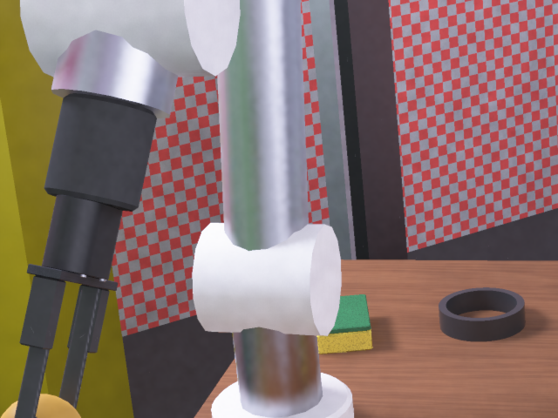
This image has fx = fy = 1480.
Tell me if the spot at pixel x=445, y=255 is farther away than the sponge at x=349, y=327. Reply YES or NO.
YES.

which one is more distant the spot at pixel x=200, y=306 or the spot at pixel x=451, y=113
The spot at pixel x=451, y=113.

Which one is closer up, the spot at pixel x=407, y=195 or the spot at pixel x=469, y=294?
The spot at pixel x=469, y=294.

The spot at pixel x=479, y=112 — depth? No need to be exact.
About 4.4 m.

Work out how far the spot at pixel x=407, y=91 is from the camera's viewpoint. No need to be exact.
About 4.2 m.

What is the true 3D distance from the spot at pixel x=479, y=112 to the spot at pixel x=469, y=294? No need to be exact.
About 2.8 m.

